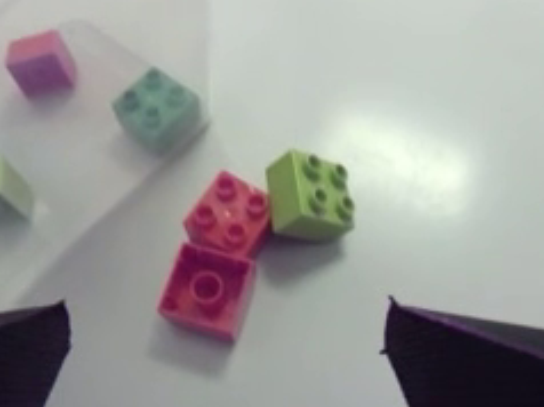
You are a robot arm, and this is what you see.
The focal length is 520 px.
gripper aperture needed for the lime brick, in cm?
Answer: Maybe 3.5 centimetres.
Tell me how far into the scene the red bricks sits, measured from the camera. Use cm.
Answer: Its depth is about 21.3 centimetres.
